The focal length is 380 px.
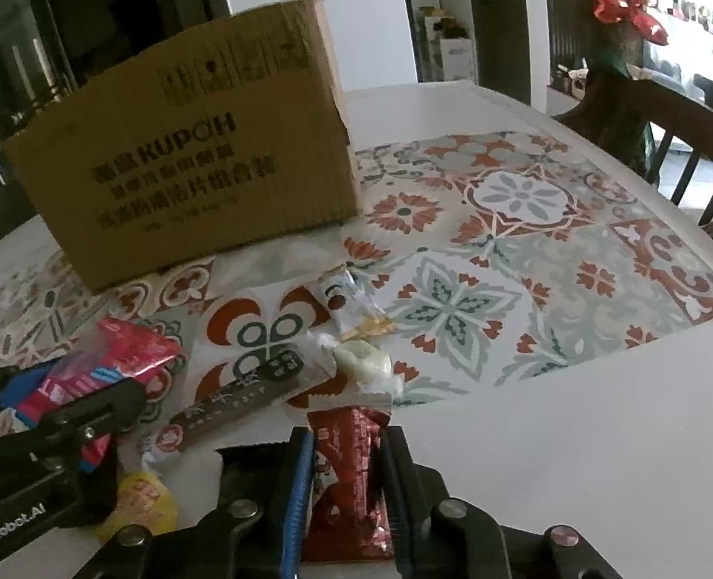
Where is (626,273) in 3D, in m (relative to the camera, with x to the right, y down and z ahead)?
(0.161, -0.015, 0.182)

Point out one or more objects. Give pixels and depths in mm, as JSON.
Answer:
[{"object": "dark red snack packet", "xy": [350, 489], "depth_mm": 98}, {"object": "table", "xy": [614, 465], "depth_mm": 108}, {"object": "cardboard box", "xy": [195, 173], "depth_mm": 212}]

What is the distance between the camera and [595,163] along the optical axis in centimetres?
29.0

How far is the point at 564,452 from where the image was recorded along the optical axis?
0.118m

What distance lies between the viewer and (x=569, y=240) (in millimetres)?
211

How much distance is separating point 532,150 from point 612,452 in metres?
0.294

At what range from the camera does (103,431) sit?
115 mm

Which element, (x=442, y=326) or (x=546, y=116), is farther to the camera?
(x=546, y=116)

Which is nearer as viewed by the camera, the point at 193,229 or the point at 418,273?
the point at 418,273

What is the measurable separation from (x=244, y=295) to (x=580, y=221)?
22.7 centimetres

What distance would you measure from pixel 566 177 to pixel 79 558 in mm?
412

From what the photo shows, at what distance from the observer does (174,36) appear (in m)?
0.153

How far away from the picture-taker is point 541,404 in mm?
136

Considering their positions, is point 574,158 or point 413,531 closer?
point 413,531

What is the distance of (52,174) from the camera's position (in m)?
0.186

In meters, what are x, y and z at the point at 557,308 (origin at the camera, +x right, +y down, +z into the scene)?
(0.102, 0.007, 0.172)

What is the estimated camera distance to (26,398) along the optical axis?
0.117 meters

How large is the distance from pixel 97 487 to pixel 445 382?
163 mm
